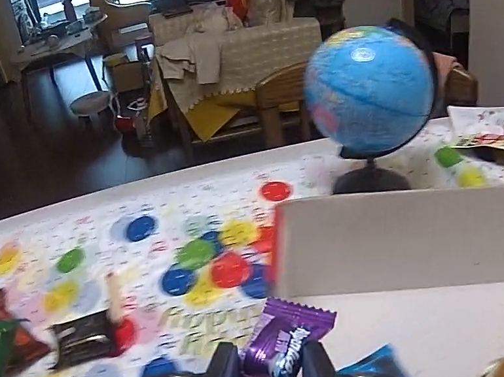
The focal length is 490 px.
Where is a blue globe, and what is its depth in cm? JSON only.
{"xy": [366, 82], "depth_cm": 44.9}
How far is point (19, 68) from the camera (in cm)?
306.0
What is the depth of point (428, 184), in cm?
58.5
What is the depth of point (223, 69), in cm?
196.6
